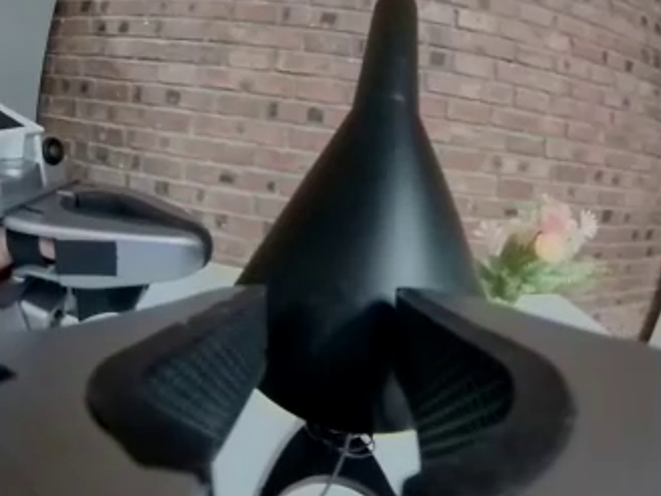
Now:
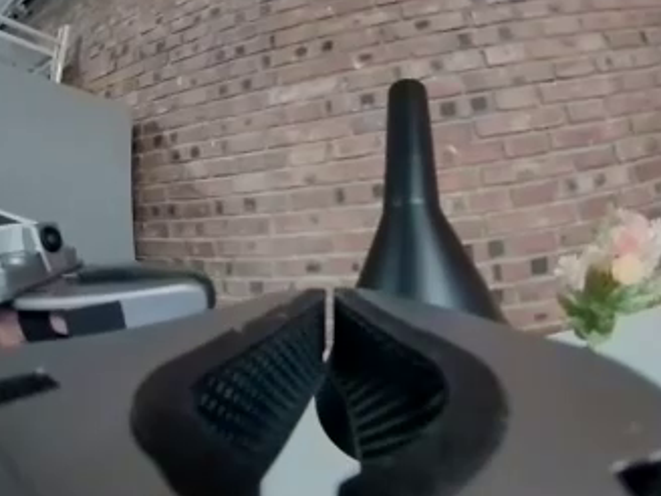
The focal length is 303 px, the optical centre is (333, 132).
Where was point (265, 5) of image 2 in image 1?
out of view
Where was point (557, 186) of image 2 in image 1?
[483, 159]
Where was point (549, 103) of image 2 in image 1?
[501, 81]
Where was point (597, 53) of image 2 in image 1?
[559, 54]
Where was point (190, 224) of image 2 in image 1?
[101, 107]
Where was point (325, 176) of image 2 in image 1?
[262, 85]
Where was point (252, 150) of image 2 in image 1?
[189, 38]
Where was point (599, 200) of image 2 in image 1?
[518, 184]
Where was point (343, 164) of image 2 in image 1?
[284, 78]
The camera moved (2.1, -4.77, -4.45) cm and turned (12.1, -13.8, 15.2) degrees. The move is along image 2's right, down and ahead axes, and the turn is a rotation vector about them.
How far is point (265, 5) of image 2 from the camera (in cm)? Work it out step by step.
In image 1: out of view, so can't triangulate
Estimated depth ≈ 92.6 cm
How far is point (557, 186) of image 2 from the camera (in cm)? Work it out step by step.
In image 1: (483, 159)
Lens distortion: too large to triangulate
Estimated depth ≈ 63.6 cm
